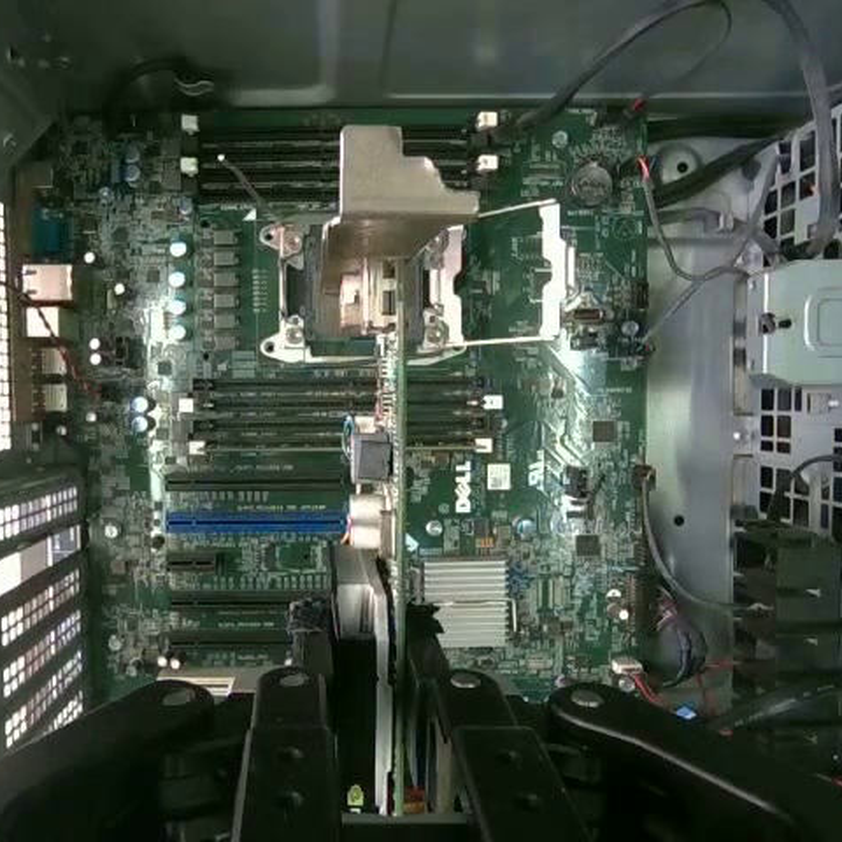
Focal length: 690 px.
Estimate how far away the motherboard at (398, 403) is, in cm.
34.4
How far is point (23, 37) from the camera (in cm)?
26.4
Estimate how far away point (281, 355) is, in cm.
34.9
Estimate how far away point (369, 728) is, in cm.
12.9
